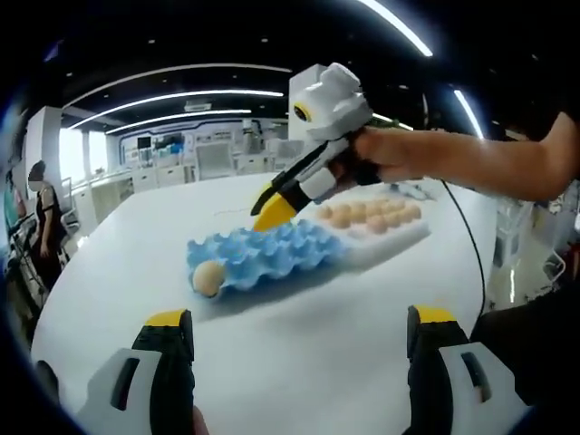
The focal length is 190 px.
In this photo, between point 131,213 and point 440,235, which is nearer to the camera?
point 440,235

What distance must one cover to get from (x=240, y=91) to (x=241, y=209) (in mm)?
5145

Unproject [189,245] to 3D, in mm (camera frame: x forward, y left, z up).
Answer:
(289, 181, -40)

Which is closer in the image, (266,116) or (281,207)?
(281,207)

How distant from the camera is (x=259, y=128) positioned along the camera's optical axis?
605.0cm

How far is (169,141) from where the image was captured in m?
4.460

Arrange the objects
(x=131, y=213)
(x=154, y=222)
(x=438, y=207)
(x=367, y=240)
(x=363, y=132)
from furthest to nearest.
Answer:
1. (x=438, y=207)
2. (x=131, y=213)
3. (x=154, y=222)
4. (x=367, y=240)
5. (x=363, y=132)

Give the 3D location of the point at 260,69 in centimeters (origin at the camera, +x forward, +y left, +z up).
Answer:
(326.0, 80.2, 341.0)

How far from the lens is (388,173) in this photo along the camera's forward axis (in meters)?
0.207

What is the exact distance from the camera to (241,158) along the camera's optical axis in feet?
8.979

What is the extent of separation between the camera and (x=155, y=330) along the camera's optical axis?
0.064m

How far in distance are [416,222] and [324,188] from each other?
327mm

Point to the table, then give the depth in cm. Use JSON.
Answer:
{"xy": [298, 353], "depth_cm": 15.7}

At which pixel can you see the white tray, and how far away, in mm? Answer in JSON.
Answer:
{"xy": [399, 239], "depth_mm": 341}

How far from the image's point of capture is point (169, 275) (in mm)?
254

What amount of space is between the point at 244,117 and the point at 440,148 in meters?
6.873

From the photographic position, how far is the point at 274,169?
119.09 inches

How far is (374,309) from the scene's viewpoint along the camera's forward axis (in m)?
0.208

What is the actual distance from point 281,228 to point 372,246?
0.169 metres
